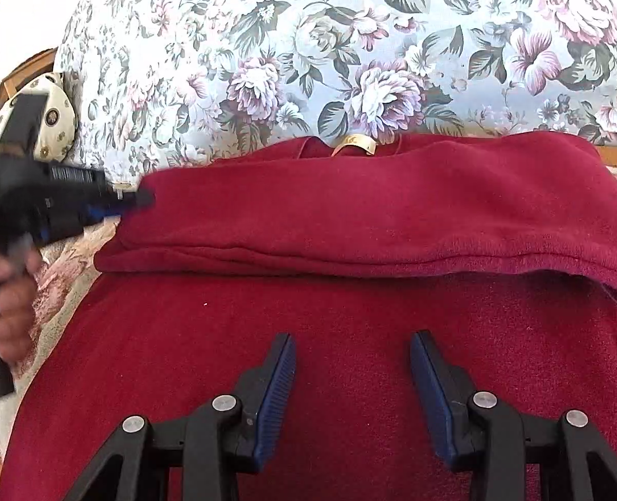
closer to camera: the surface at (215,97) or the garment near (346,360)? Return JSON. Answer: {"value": "garment near (346,360)"}
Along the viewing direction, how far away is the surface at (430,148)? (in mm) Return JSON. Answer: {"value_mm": 186}
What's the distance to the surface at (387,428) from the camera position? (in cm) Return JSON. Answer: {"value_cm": 9.0}
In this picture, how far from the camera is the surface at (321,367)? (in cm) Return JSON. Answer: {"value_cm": 11.6}
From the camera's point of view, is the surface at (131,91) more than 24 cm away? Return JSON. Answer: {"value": true}
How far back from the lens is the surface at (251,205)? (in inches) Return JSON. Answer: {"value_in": 7.7}
